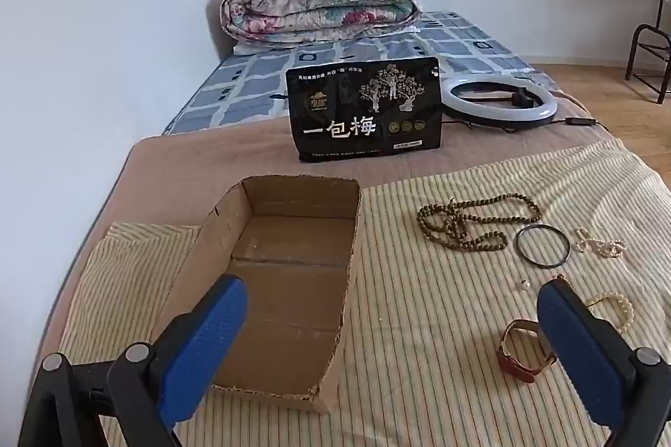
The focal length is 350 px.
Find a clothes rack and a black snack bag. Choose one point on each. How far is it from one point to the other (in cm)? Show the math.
Clothes rack: pixel (653, 49), depth: about 150.9 cm
Black snack bag: pixel (369, 108), depth: about 52.9 cm
Gap across the image: about 171.5 cm
Depth gap = 150.9 - 52.9 = 98.0 cm
Distance = sqrt(gap across the image^2 + depth gap^2) = sqrt(171.5^2 + 98.0^2) = 197.5 cm
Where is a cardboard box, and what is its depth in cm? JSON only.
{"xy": [284, 233], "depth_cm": 42.2}
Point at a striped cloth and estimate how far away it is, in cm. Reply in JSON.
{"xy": [429, 430], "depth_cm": 23.6}
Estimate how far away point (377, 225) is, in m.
0.435
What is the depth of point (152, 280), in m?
0.357
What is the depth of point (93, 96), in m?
0.469
